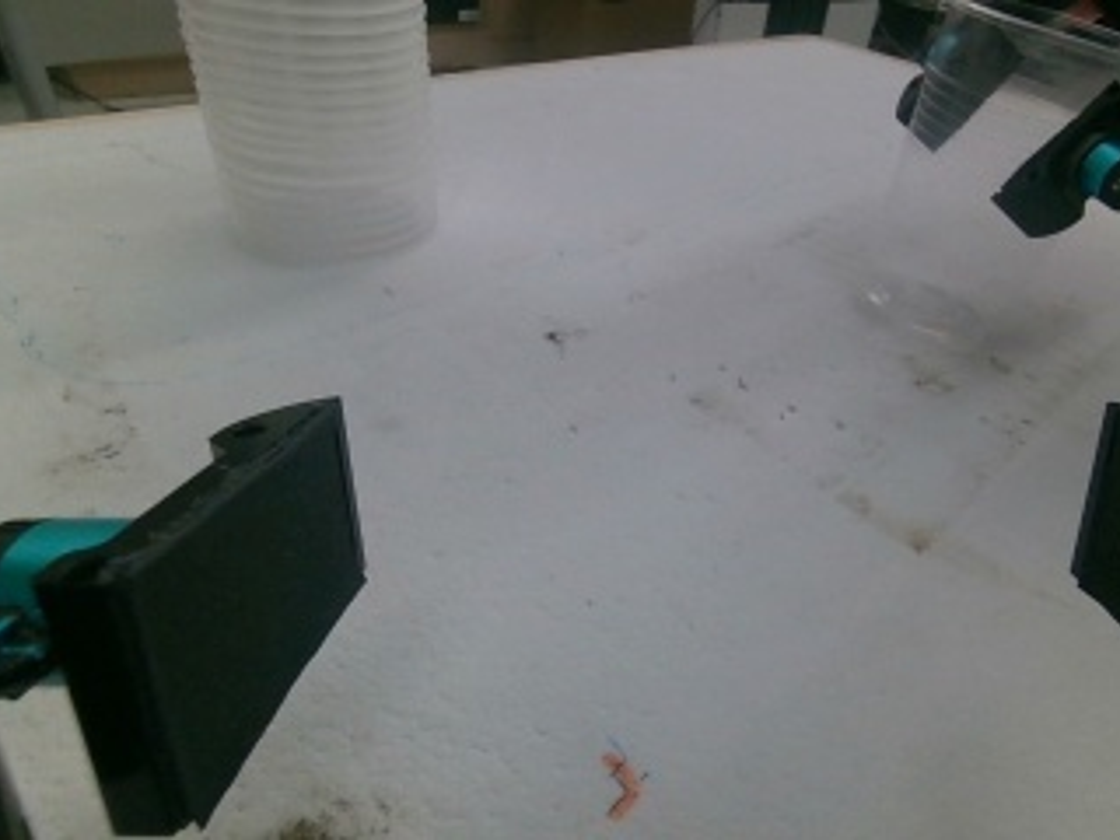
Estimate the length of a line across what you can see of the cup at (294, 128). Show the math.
Actual size ≈ 6.6 cm
Opposite edges: (207, 133), (427, 121)
Apparent size = √((427 − 207)² + (133 − 121)²) = 220 px
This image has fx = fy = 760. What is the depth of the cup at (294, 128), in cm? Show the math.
Distance = focal length × actual size / apparent size = 760 × 6.6 / 220 = 22.8 cm
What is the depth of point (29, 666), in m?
0.063
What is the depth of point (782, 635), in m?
0.156
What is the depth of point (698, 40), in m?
2.153
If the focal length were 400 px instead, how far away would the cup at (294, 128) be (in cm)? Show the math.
Distance = focal length × actual size / apparent size = 400 × 6.6 / 220 = 12.0 cm
